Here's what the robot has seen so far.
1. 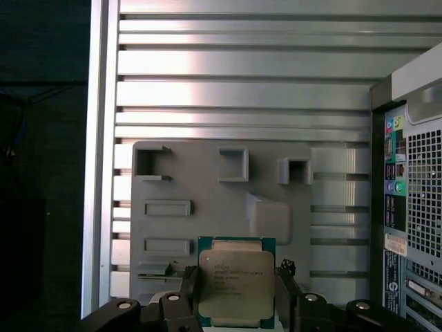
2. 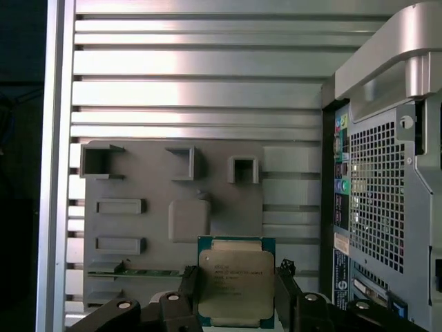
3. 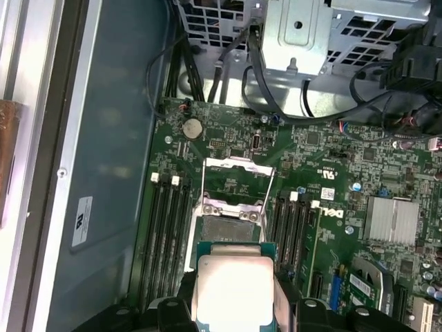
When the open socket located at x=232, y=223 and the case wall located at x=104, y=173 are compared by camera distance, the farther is the open socket.
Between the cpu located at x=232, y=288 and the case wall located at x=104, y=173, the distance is 11.6 cm.
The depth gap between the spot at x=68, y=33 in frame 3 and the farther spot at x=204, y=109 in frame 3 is 15.0 cm.
